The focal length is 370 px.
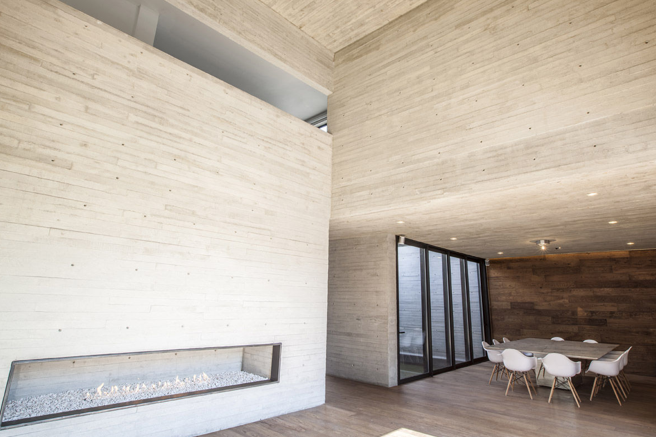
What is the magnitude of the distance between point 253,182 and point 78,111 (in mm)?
1981

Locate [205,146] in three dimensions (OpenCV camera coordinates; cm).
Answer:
(-146, -86, 435)

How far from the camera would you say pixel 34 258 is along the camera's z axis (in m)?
3.09

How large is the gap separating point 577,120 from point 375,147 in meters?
2.53

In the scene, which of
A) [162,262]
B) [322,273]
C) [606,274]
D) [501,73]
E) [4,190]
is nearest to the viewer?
[4,190]

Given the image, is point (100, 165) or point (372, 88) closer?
point (100, 165)

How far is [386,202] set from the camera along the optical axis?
515 centimetres

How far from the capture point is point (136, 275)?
361 cm

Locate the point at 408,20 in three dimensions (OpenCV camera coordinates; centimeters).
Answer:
(124, -305, 563)

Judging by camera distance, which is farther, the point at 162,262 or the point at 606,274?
the point at 606,274

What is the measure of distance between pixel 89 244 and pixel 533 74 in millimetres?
5027

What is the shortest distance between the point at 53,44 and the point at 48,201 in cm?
151

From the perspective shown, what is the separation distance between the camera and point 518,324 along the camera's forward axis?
32.0 feet

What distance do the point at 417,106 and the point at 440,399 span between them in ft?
14.0

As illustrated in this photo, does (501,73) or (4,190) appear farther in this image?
(501,73)

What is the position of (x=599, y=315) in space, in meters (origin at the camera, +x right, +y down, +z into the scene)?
(6.30, 2.24, 8.57)

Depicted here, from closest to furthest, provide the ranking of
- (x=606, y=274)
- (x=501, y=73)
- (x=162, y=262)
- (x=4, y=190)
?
(x=4, y=190) → (x=162, y=262) → (x=501, y=73) → (x=606, y=274)

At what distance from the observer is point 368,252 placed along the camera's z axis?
22.9ft

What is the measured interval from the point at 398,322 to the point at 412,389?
114 centimetres

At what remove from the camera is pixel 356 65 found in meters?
6.20

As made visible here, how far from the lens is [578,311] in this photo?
29.0 ft

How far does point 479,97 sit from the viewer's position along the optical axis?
460cm

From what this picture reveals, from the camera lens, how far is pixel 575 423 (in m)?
4.39
